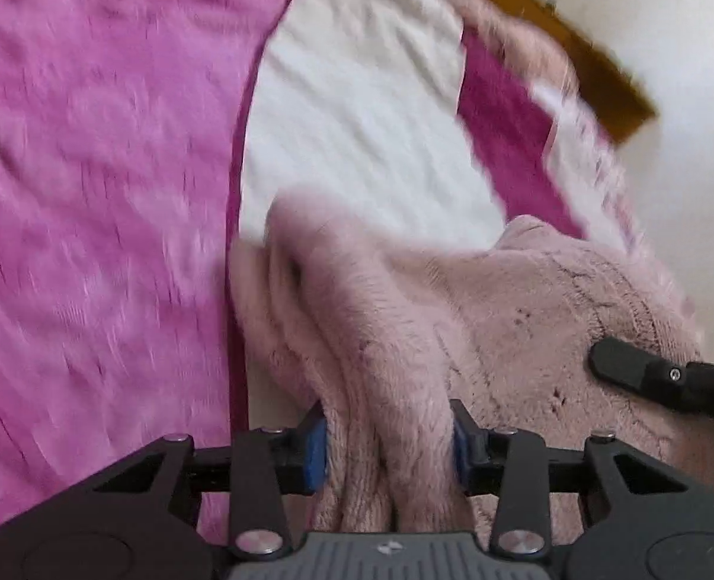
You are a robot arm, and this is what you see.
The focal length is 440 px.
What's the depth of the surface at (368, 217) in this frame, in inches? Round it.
Looks like 12 in.

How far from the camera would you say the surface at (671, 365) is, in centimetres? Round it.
It's 15 cm away.

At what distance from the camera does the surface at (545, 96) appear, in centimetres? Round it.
The camera is 77 cm from the surface at (545, 96).

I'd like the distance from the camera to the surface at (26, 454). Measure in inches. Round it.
That's 5 in.

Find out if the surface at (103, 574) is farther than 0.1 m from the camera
No.

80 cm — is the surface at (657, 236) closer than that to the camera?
No.

